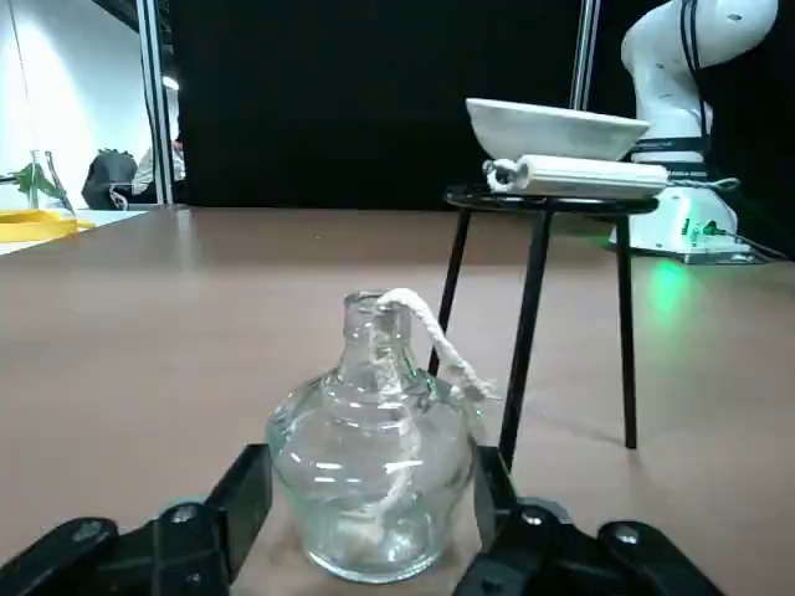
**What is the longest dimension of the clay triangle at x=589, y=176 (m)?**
0.058

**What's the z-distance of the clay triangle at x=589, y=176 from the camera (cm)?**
15.1

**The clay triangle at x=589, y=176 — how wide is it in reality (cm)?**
1.2

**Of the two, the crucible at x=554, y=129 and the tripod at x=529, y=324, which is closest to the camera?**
crucible

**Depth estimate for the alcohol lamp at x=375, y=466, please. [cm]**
14.3

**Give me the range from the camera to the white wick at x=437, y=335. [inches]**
6.5

